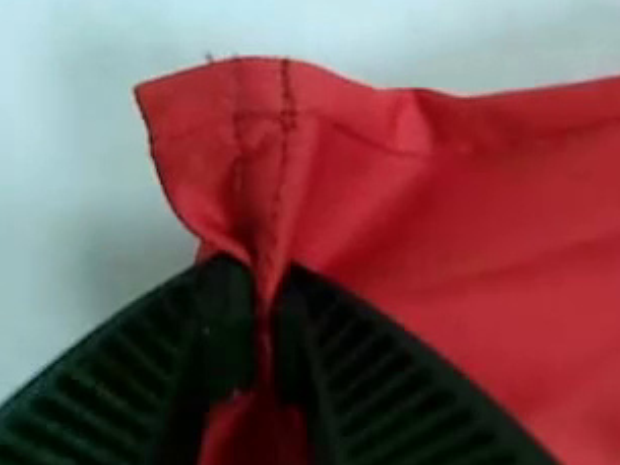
Say the depth of the spot at (316, 110). 138 millimeters
Under 89 millimeters from the camera, the spot at (155, 212)? no
Which is the far one, the spot at (57, 382) or the spot at (76, 53)? the spot at (76, 53)
What depth would a depth sensor at the camera report for the spot at (366, 179)? 145 millimeters
Work out how far the spot at (450, 285) is from the camera's viewpoint. 147 millimeters
How far from the camera would you say the spot at (263, 356) is? 133 millimeters
